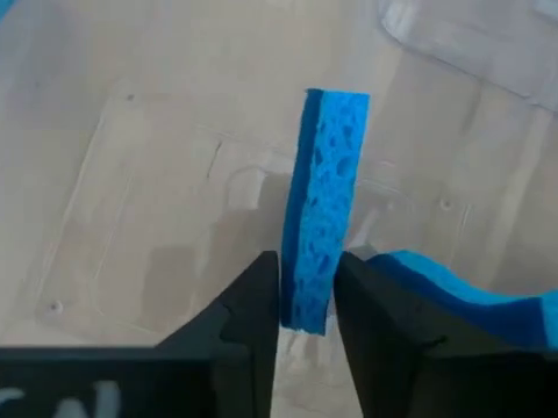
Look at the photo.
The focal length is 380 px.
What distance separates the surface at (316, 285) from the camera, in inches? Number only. 3.6
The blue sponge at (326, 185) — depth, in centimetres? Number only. 8.8
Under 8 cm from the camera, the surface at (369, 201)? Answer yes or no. No
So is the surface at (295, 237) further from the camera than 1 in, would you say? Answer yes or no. Yes
